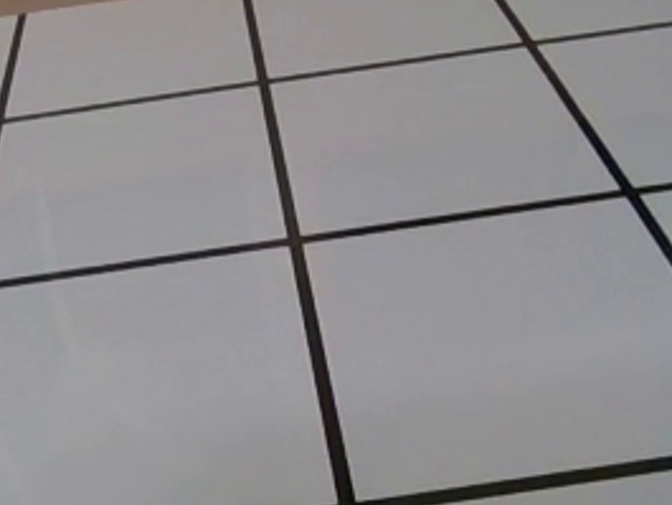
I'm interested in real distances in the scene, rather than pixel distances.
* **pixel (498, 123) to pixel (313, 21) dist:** 108 millimetres.
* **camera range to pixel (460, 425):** 237 millimetres.
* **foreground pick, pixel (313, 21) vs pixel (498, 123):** Pixel (498, 123).
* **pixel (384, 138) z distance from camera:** 341 millimetres.
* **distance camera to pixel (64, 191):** 327 millimetres.
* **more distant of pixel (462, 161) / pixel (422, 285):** Pixel (462, 161).
